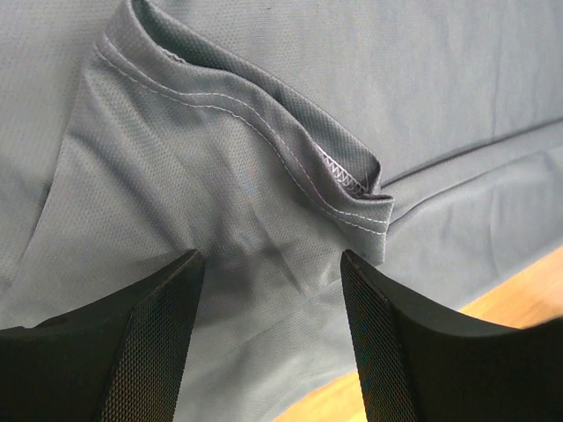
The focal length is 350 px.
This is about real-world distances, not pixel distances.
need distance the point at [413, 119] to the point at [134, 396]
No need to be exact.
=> 18 centimeters
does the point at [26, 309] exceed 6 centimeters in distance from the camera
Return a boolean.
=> True
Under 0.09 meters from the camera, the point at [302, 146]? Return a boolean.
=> False
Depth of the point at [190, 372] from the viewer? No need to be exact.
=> Approximately 16 centimeters.
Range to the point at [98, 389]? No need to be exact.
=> Depth: 7 centimeters.
